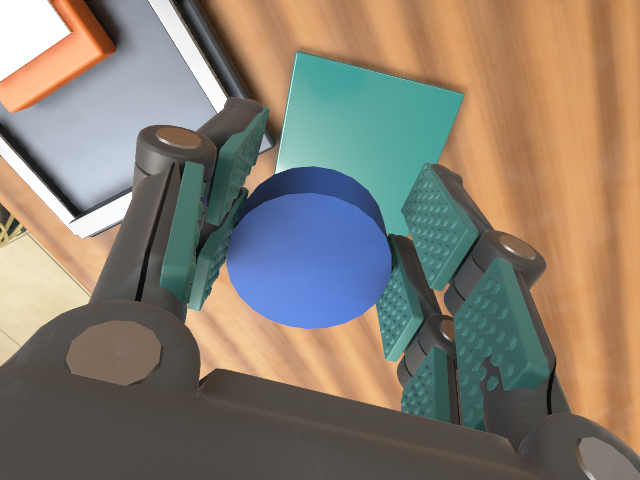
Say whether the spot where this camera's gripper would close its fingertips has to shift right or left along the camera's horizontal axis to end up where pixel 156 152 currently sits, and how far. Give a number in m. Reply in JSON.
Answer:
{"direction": "left", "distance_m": 0.033}

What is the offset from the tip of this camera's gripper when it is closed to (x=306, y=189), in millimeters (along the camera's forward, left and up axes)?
(-8, 6, 9)

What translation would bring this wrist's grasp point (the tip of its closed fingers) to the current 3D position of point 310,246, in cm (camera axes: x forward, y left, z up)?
(-0.3, 0.5, -0.8)

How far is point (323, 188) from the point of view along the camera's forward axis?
0.402ft

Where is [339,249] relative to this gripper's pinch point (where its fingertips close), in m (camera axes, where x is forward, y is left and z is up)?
(-0.003, -0.005, -0.009)

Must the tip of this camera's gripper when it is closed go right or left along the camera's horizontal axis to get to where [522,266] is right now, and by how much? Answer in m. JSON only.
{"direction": "right", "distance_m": 0.044}

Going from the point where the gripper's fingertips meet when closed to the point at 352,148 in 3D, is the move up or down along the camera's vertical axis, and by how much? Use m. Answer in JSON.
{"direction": "up", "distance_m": 0.068}

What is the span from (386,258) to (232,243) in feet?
0.167

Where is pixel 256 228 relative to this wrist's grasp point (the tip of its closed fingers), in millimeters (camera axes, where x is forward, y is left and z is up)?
(-4, 22, -2)

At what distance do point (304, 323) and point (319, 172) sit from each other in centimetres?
5.6

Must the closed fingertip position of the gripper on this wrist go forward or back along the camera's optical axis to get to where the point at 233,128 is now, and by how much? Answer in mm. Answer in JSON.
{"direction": "back", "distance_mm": 31}

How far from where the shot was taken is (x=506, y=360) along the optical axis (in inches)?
2.54

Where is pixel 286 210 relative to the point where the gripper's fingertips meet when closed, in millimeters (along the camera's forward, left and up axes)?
(-8, 12, 3)

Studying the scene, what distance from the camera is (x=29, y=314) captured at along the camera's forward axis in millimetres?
1501

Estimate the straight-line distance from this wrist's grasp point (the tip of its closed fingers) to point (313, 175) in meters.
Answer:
0.016

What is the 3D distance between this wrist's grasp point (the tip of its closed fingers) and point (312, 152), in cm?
20.2

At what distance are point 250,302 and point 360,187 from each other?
57 mm

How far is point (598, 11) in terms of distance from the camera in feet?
0.878

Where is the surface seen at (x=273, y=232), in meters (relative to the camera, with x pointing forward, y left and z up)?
(0.124, 0.015, 0.002)

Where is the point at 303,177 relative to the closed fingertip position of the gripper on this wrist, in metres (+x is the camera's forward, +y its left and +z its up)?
(0.000, 0.007, 0.014)
